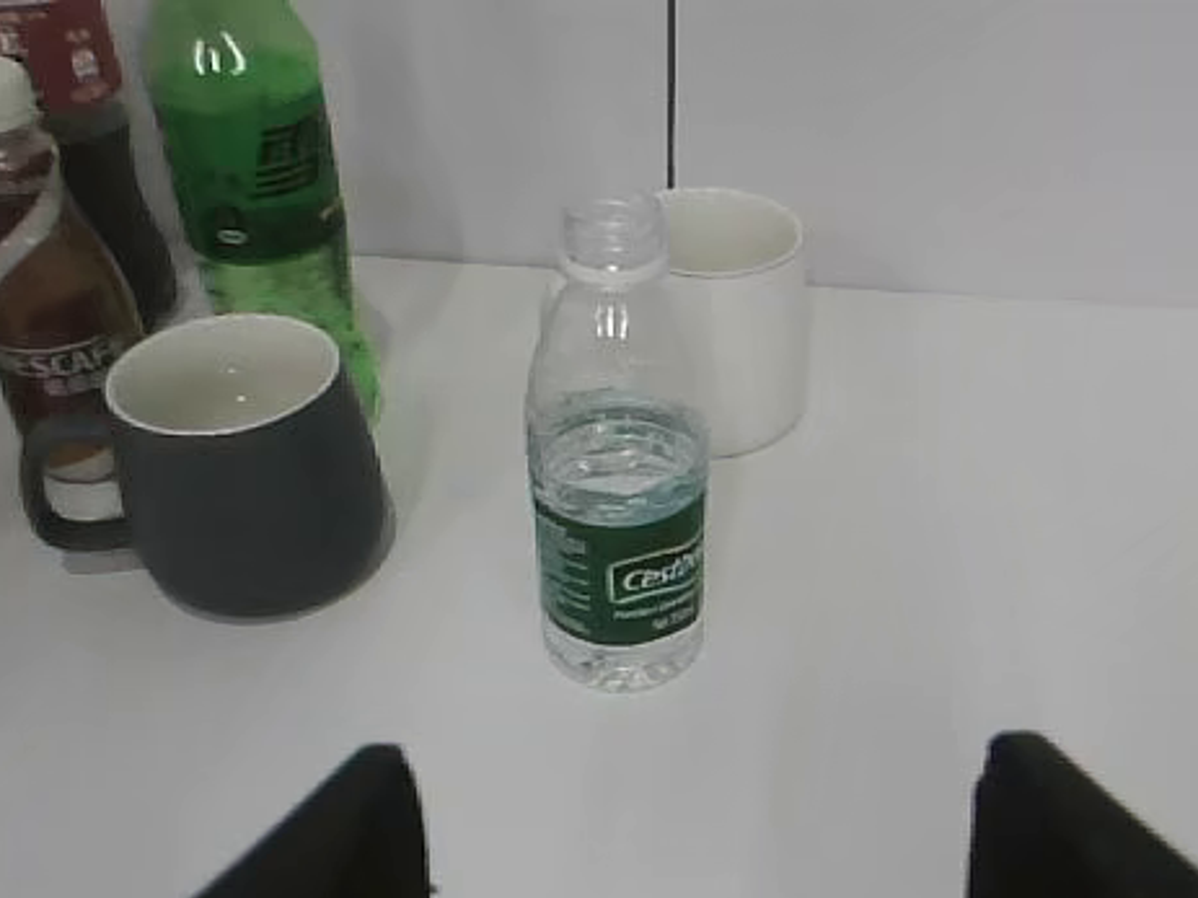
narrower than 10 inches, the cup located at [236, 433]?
yep

